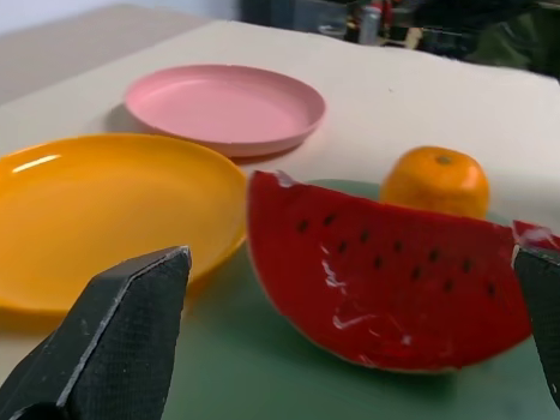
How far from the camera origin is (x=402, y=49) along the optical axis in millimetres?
764

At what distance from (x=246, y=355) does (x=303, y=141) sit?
10.27 inches

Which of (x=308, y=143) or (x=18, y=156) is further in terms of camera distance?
(x=308, y=143)

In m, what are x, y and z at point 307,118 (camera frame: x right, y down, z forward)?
(0.028, -0.092, 0.473)

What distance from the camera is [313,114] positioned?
1.548ft

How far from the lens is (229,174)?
1.188 ft

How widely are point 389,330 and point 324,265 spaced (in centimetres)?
4.3

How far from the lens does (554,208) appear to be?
376 mm

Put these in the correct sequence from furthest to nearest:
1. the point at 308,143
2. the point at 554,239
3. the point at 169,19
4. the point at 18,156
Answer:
the point at 169,19 > the point at 308,143 > the point at 18,156 > the point at 554,239

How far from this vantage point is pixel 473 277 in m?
0.204

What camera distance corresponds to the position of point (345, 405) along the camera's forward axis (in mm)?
213

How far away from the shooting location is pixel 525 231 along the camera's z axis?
0.648 feet

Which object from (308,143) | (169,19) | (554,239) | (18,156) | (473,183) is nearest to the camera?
(554,239)

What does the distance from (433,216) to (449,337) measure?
2.21 inches

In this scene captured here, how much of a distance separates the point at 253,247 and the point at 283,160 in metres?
0.193

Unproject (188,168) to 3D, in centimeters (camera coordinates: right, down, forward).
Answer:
(-7.1, -3.2, 37.5)

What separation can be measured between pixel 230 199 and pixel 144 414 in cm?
27.1

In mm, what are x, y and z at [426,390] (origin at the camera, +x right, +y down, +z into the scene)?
(71, 87, 221)

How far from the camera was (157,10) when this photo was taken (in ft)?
2.848

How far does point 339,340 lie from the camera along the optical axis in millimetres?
225

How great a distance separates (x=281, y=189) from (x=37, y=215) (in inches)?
7.40

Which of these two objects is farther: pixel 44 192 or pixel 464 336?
pixel 44 192
